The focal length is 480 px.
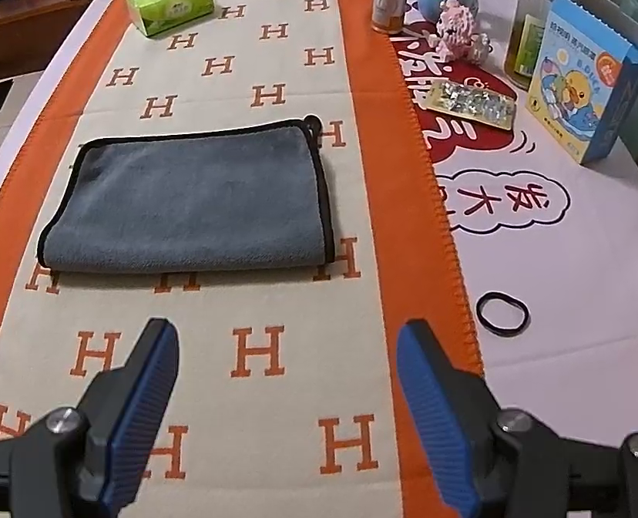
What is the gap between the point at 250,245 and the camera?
0.427 metres

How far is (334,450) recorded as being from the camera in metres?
0.347

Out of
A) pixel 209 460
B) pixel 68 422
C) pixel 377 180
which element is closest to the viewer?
pixel 68 422

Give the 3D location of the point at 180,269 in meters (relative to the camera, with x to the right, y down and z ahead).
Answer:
(-0.128, 0.011, 0.425)

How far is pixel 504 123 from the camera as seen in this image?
0.547m

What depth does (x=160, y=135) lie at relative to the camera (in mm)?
548

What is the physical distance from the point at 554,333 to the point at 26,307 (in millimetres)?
511

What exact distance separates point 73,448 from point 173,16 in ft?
2.557

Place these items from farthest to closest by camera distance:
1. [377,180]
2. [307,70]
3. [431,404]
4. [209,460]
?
[307,70] → [377,180] → [209,460] → [431,404]

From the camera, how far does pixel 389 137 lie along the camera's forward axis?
53.7 centimetres

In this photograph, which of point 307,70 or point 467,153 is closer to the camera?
point 467,153

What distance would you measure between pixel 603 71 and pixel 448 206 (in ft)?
0.778

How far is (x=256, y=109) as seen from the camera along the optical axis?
22.43 inches

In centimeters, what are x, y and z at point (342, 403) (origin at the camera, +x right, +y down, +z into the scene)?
(2.0, 11.7, 36.8)

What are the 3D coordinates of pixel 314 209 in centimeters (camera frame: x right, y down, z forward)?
(-0.4, -4.8, 45.3)

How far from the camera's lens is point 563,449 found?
0.078m

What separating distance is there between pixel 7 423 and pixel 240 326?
0.241 meters

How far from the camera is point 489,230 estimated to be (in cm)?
46.3

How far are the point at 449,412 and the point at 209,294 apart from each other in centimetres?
35.4

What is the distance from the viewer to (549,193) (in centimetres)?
48.8

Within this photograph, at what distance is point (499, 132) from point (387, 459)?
16.05 inches

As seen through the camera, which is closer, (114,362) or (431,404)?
(431,404)

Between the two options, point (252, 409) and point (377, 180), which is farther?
point (377, 180)
